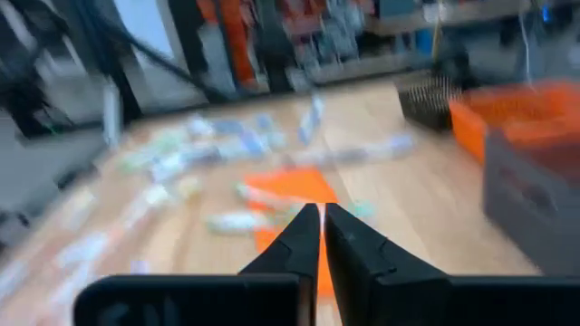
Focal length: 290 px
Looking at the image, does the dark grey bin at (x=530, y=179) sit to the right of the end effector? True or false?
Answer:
True.
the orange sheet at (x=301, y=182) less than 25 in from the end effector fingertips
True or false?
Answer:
True.
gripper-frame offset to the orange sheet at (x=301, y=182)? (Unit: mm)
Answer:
It's 1 mm to the right, 96 mm down and 244 mm forward in the gripper's frame.
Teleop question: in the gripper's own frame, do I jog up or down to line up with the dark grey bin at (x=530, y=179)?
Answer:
The gripper should go down.
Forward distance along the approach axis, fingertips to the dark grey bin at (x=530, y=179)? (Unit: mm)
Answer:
96 mm more.
